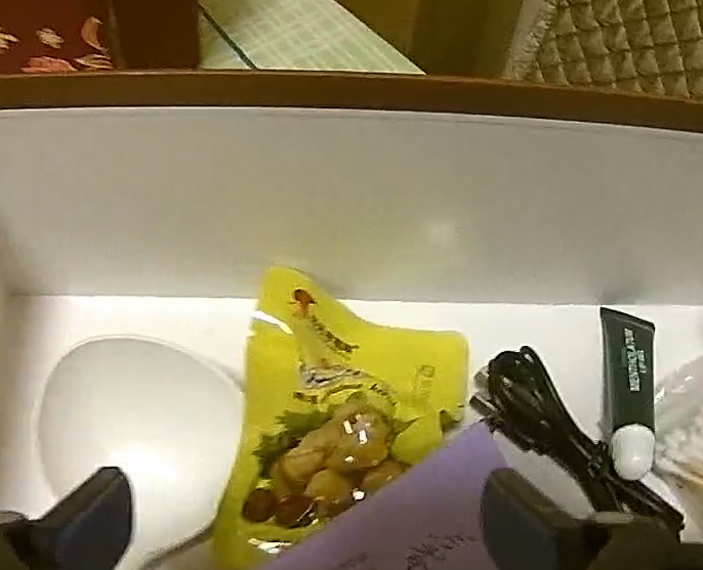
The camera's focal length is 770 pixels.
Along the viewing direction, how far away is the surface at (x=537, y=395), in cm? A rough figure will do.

25 cm

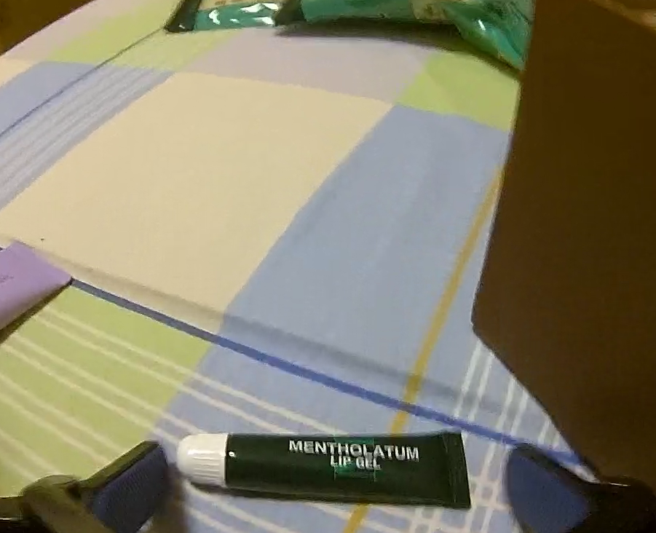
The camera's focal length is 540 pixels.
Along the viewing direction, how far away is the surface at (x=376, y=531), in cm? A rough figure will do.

13 cm

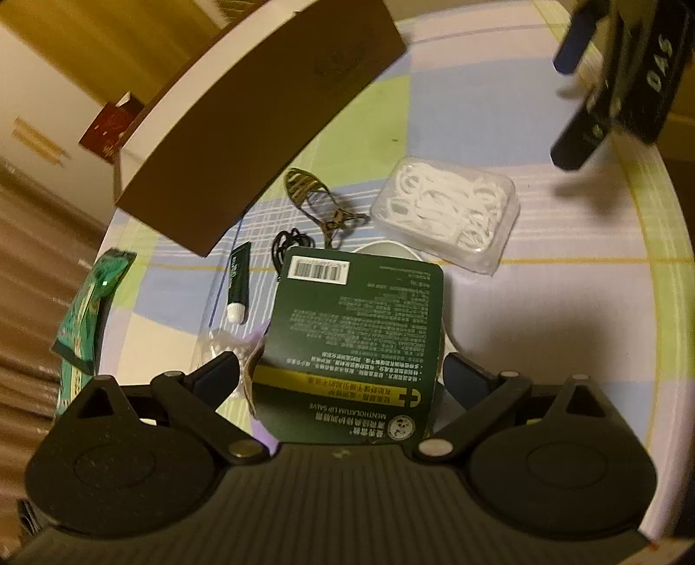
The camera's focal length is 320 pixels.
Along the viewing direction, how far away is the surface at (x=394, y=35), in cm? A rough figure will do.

28 cm

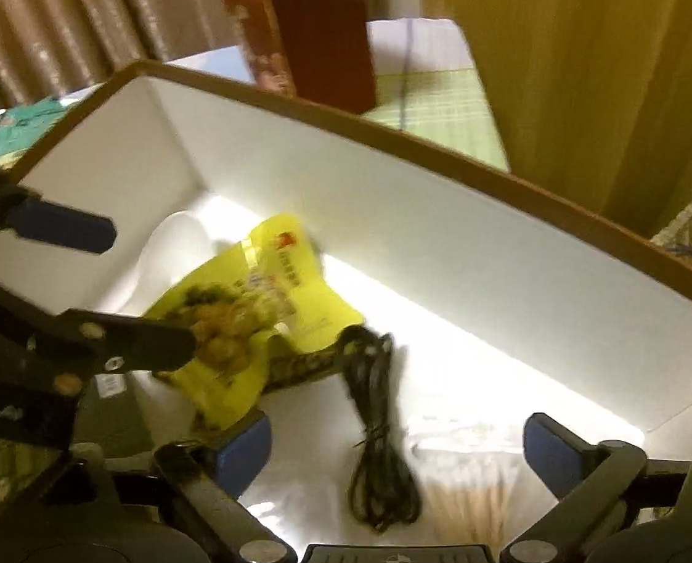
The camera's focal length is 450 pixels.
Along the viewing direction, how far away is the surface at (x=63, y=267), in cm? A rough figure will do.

26 cm

